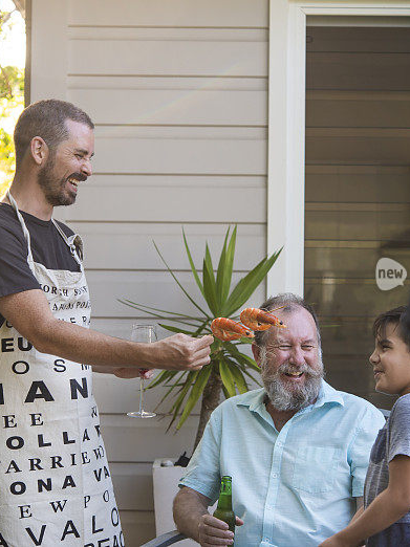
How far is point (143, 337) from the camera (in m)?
2.293
